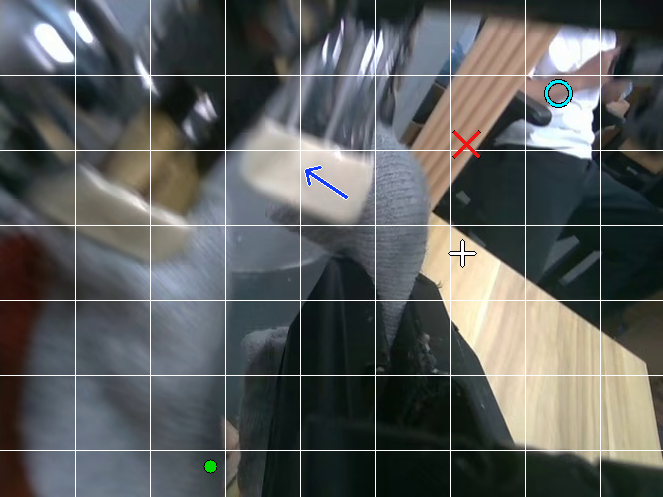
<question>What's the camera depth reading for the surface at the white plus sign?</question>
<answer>0.430m</answer>
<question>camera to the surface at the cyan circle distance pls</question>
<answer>0.962m</answer>
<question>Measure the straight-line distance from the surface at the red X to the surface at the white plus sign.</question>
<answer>0.142m</answer>
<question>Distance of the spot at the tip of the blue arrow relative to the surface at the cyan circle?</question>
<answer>1.117m</answer>
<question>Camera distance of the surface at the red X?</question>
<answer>0.323m</answer>
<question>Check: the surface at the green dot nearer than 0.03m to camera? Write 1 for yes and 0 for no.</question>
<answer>0</answer>
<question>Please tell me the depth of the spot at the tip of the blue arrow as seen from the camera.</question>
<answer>0.060m</answer>
